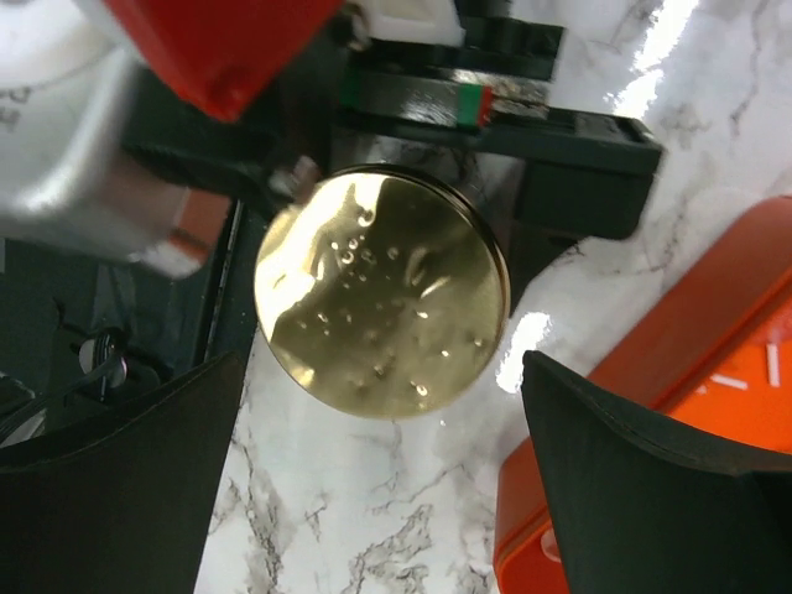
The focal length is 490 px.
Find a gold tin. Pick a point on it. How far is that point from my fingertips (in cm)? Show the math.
Where the fingertips would meet: at (379, 364), depth ≈ 14.9 cm
Gold tin: at (381, 292), depth ≈ 15.0 cm
Ahead = object depth - fingertip depth = 15.0 - 14.9 = 0.1 cm
Right of the fingertips ≈ 0.1 cm
Down from the fingertips ≈ -2.2 cm
Distance = √(ahead² + right² + down²) = √(0.1² + 0.1² + (-2.2)²) = 2.2 cm
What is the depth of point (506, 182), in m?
0.20
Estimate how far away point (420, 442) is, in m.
0.24
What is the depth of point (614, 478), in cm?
8.4
